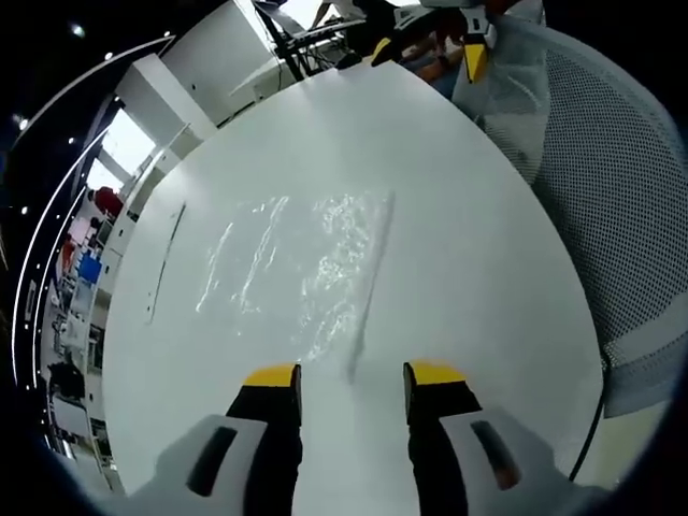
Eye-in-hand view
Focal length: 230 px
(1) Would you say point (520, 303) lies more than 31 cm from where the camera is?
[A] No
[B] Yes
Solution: A
